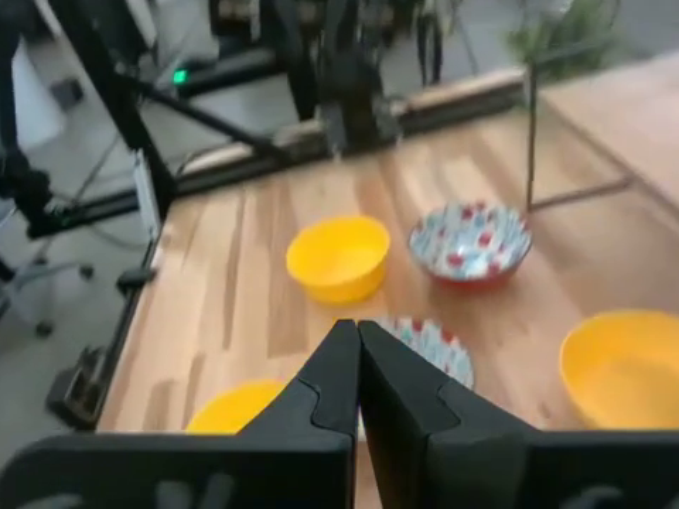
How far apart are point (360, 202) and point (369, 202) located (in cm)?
1.5

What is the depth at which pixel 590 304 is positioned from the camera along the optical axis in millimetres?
447

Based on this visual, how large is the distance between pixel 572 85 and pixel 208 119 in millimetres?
525

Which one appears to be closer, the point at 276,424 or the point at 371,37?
the point at 276,424

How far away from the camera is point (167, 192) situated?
797 mm

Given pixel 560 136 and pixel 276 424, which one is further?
pixel 560 136

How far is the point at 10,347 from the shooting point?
1.991m

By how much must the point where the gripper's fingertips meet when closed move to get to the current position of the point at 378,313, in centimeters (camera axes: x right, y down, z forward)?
(3.7, 4.4, 38.6)

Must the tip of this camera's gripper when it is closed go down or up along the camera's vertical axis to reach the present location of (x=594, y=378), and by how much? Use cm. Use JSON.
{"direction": "down", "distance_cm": 8.2}

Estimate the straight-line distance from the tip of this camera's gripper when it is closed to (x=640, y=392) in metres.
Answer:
0.361

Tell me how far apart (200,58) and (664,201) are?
121.8 cm

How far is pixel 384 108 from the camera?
2.543 feet

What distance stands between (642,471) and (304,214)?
64.8 centimetres

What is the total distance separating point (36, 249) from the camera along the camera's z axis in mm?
2601

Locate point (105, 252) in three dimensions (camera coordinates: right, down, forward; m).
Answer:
(-1.292, -0.012, 2.444)

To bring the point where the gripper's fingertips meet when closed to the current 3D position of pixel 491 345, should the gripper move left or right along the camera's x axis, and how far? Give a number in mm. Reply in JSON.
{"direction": "right", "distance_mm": 137}

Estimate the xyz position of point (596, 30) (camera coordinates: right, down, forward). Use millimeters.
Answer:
(358, -314, 661)

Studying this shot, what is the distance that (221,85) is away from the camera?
120.6 cm

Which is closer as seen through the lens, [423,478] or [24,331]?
[423,478]

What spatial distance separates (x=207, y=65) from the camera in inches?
48.04

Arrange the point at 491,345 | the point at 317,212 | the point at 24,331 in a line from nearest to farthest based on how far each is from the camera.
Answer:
1. the point at 491,345
2. the point at 317,212
3. the point at 24,331

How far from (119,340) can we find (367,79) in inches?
20.55

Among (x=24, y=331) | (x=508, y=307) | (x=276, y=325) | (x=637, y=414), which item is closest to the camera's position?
(x=637, y=414)

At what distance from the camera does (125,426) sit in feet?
1.469

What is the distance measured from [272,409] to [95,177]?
3.804m

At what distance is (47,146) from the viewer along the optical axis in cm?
420.3

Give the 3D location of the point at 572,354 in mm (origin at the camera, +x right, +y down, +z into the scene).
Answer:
(182, 78, 369)
